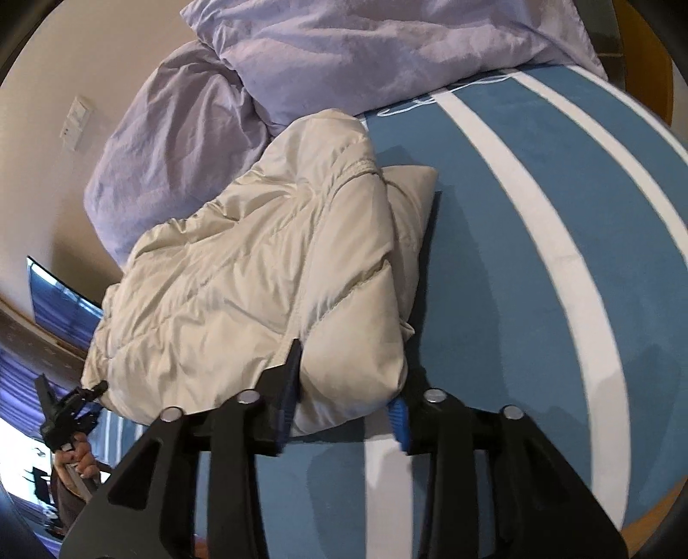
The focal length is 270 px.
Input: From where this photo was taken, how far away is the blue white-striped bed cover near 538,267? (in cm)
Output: About 14 cm from the camera.
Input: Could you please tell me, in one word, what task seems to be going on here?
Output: Folding
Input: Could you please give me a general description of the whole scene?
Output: A black gripper is holding a puffy, cream-coloured quilted item over a bed with a blue and white striped cover. Lavender pillows rest behind it against a pale wall. At the left edge, a hand can be seen holding another dark gripper-like device.
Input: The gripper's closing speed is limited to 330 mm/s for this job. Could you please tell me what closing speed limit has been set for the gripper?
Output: The gripper's closing speed is limited to 330 mm/s.
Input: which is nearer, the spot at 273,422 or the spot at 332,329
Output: The spot at 273,422 is nearer the lens.
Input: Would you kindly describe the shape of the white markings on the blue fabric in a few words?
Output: Long, parallel bands
